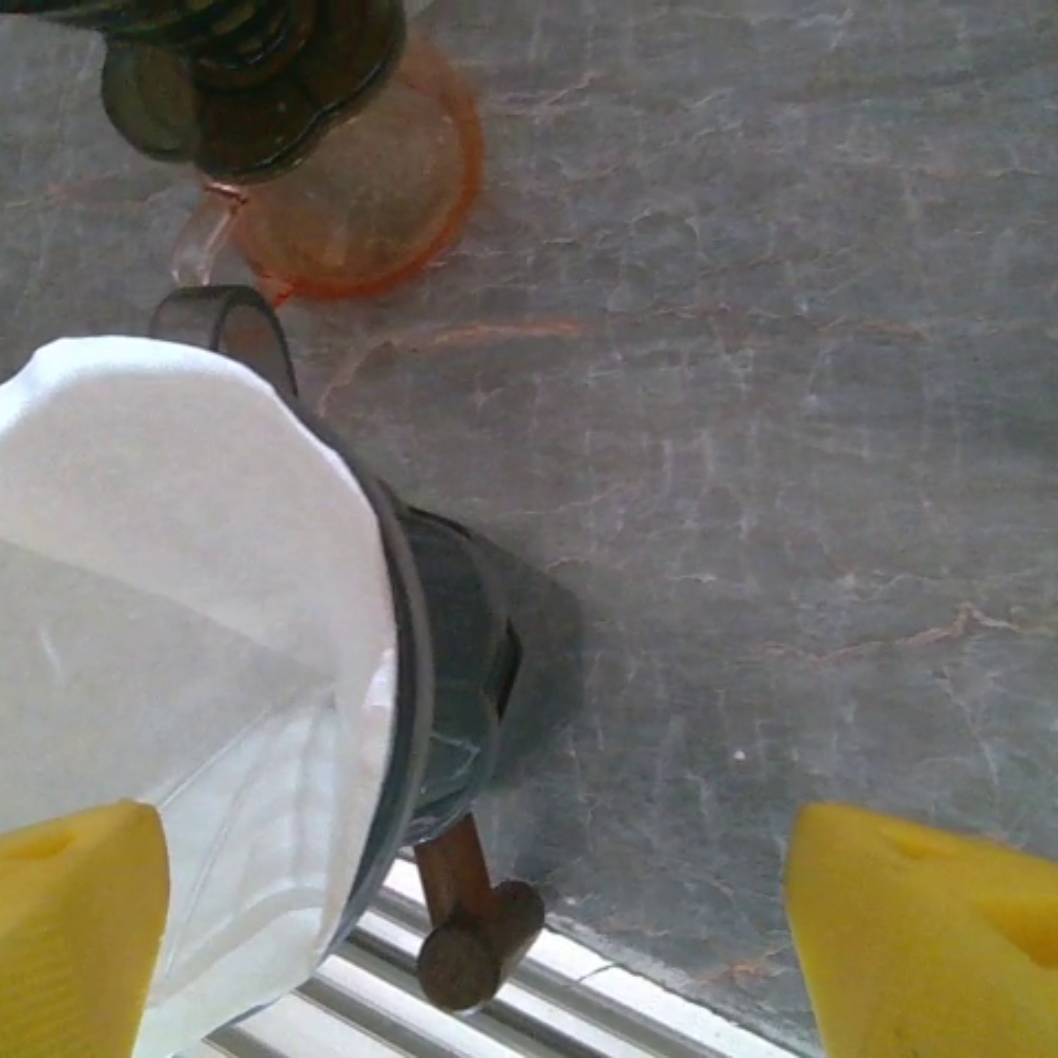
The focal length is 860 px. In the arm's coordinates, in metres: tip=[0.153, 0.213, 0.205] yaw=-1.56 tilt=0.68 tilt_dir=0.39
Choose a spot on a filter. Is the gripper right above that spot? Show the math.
Filter: pixel (91, 596)
Spot straight below the gripper: (645, 729)
Gap right in the image ≈ -0.076 m
Gap up in the image ≈ 0.031 m
Image right, in the arm's axes = (cos(yaw), sin(yaw)) = (cos(-1.56), sin(-1.56)) = (0.011, -1.000)
Image up, in the arm's axes = (-sin(yaw), cos(yaw)) = (1.000, 0.011)
Move = gap right × image right + gap up × image up = -0.076 × (0.011, -1.000) + 0.031 × (1.000, 0.011) = (0.030, 0.076) m
New position = tip + move = (0.153, 0.213) + (0.030, 0.076) = (0.183, 0.289) m
Length of the move = √(0.030² + 0.076²) = 0.082 m
Lined up (within 0.02 m)? 0.082 ≥ 0.02, so no
